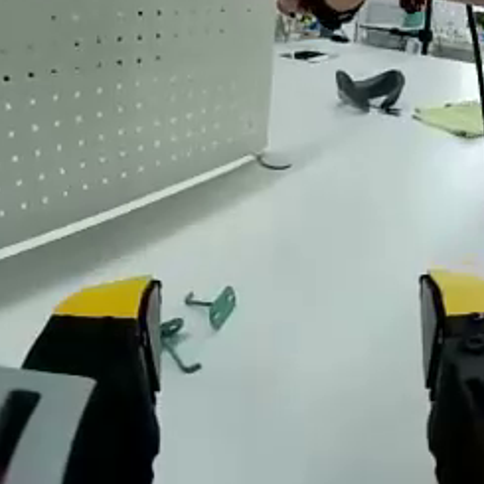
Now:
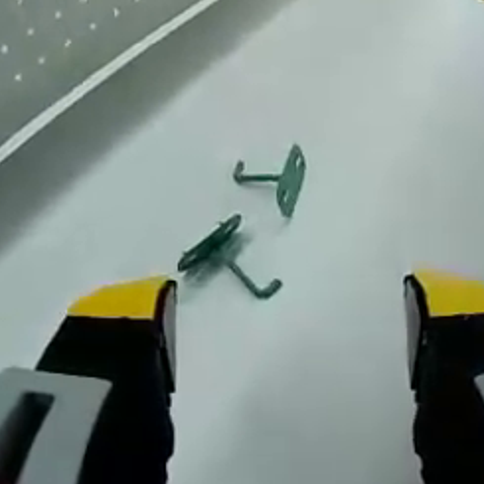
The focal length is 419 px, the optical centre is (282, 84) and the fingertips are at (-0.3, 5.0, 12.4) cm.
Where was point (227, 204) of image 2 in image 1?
[174, 312]
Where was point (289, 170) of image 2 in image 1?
[221, 301]
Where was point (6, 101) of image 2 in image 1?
[10, 219]
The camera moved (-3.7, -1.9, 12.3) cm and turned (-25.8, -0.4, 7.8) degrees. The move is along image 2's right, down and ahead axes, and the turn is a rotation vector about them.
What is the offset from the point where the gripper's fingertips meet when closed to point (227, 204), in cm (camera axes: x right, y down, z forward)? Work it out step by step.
Match in image 1: (174, 312)
Lens distortion: too large to triangulate
Estimated depth ≈ 23.8 cm
Right of the camera ≈ -3.3 cm
Down from the camera ≈ 7.1 cm
Offset = (right, down, depth) - fingertips = (-3.3, 7.1, 23.8) - (-0.3, 5.0, 12.4) = (-3.0, 2.1, 11.4) cm
Between the fingers? no
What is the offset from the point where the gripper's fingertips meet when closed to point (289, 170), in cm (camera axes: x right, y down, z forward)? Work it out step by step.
Match in image 1: (221, 301)
Lens distortion: too large to triangulate
Estimated depth ≈ 23.1 cm
Right of the camera = (x - centre x) * depth / focal length = (289 - 282) * 23.1 / 419 = 0.4 cm
Down from the camera = (y - centre y) * depth / focal length = (170 - 84) * 23.1 / 419 = 4.7 cm
Offset = (right, down, depth) - fingertips = (0.4, 4.7, 23.1) - (-0.3, 5.0, 12.4) = (0.7, -0.3, 10.7) cm
Between the fingers? no
